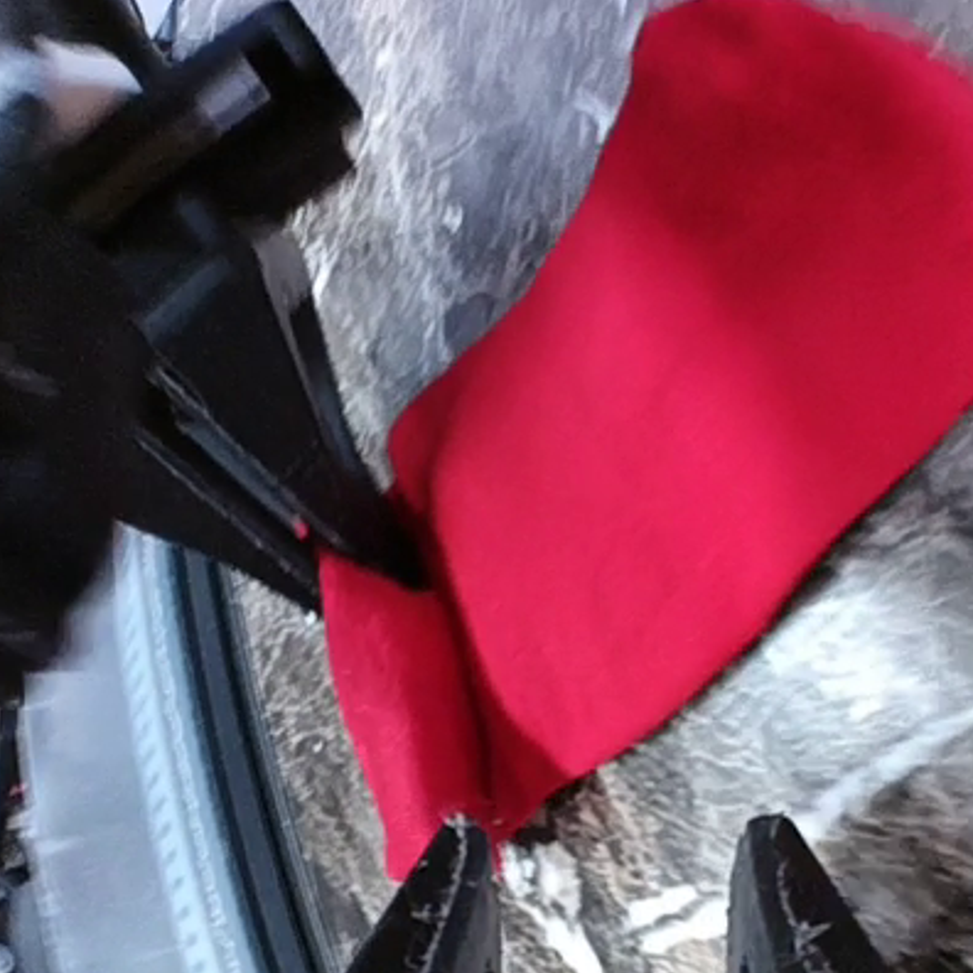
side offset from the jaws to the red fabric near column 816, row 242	Right 2.7 cm.
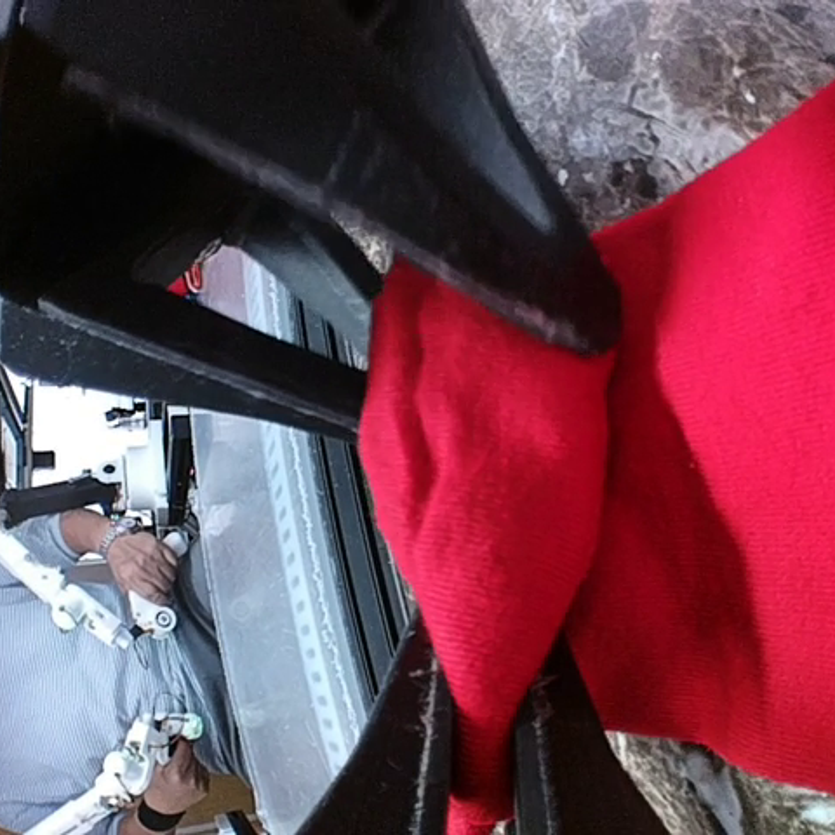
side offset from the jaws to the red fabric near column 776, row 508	Right 3.6 cm.
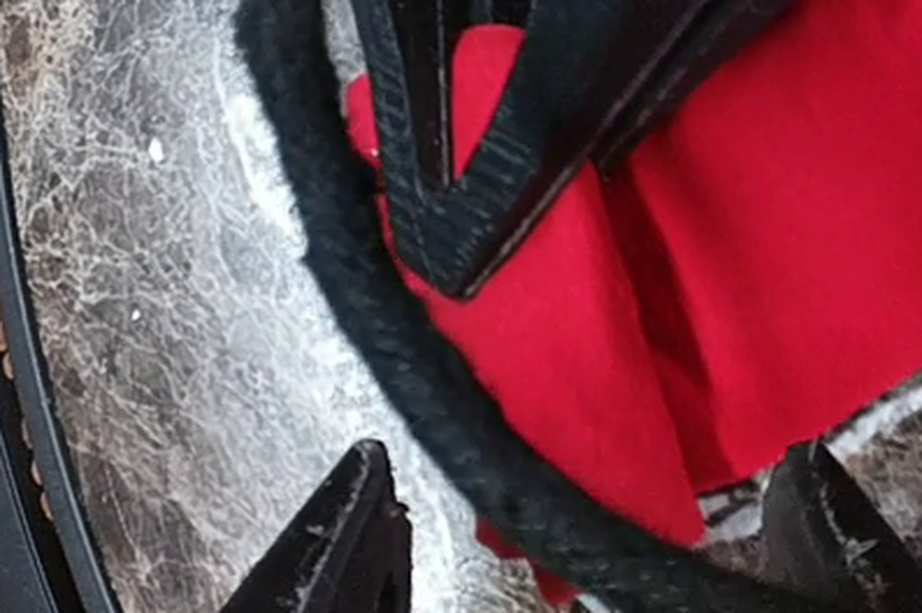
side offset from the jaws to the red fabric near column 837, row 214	Right 4.3 cm.
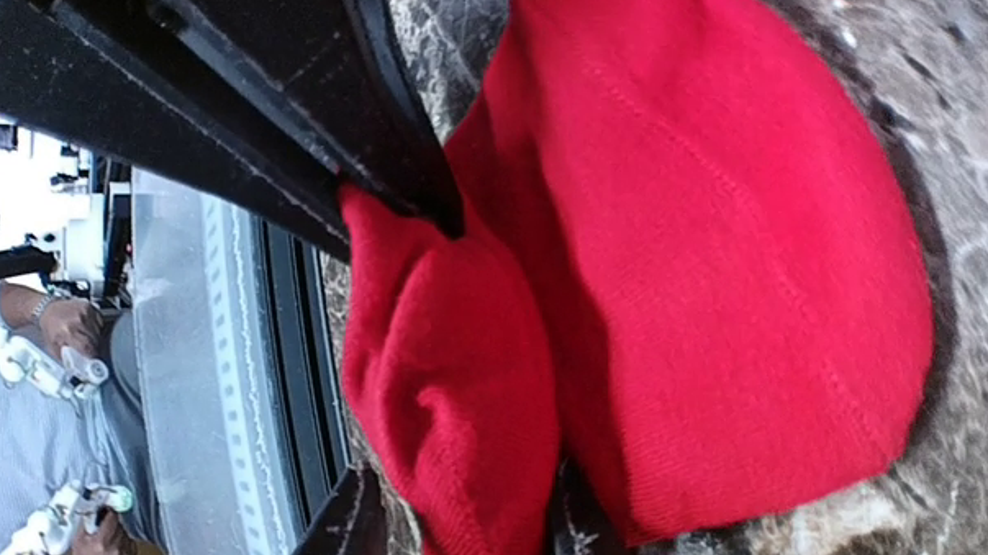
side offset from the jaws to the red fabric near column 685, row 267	Right 2.6 cm.
